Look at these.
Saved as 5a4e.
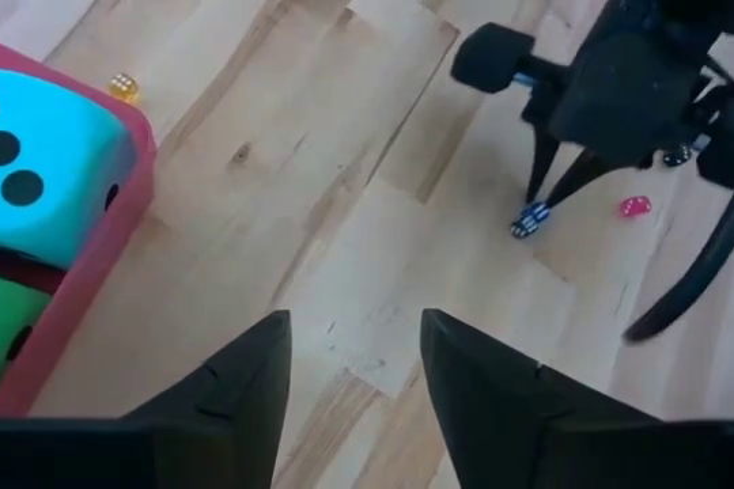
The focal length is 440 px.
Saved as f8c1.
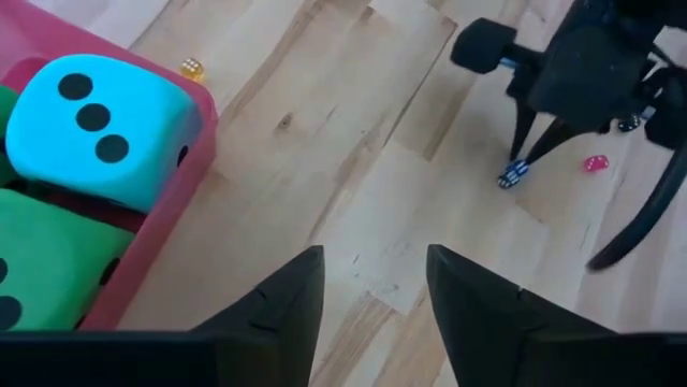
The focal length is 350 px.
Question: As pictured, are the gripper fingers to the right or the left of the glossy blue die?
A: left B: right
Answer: B

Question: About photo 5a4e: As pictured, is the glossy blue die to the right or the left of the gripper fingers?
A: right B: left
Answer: B

